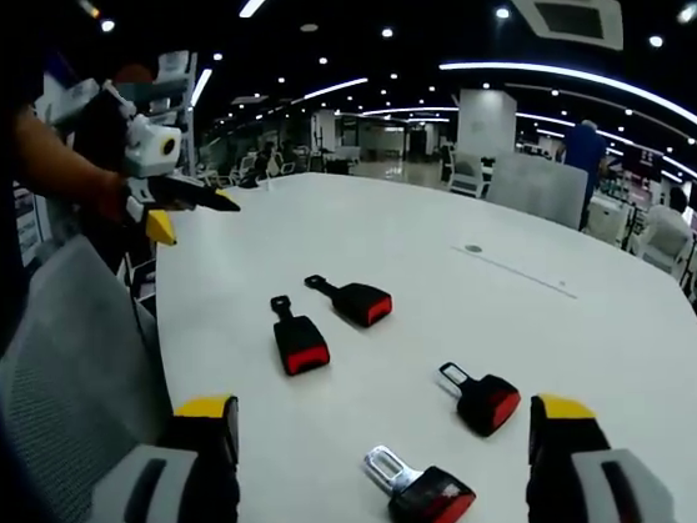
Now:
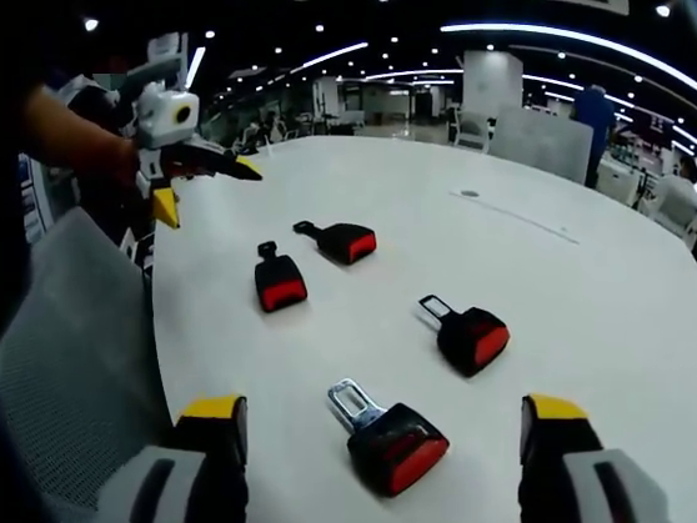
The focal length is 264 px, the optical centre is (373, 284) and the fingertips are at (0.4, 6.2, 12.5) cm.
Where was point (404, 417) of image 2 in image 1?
[438, 478]
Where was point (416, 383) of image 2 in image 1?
[440, 446]
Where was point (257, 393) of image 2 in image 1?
[292, 458]
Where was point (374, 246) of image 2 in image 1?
[390, 309]
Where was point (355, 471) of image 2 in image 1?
out of view
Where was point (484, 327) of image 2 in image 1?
[500, 394]
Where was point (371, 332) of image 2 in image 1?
[396, 399]
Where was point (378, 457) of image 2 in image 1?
[419, 513]
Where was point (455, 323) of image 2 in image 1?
[473, 390]
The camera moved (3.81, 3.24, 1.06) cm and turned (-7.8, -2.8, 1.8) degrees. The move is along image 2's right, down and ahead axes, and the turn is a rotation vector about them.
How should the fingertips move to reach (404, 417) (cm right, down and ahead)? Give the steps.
In image 1: (438, 478)
Lens distortion: too large to triangulate
Depth by eye ≈ 14.1 cm
Right of the camera ≈ 1.8 cm
Down from the camera ≈ 7.9 cm
From the fingertips = (right, down, depth) − fingertips = (1.8, 7.9, 14.1) − (0.4, 6.2, 12.5) = (1.4, 1.7, 1.6) cm
If I closed now, would that point be between the fingertips? no
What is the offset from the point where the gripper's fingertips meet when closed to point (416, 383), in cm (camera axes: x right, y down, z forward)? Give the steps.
In image 1: (440, 446)
Lens distortion: too large to triangulate
Depth by eye ≈ 19.1 cm
Right of the camera ≈ 3.3 cm
Down from the camera ≈ 7.7 cm
From the fingertips = (right, down, depth) − fingertips = (3.3, 7.7, 19.1) − (0.4, 6.2, 12.5) = (2.9, 1.5, 6.6) cm
If I closed now, would that point be between the fingertips? no
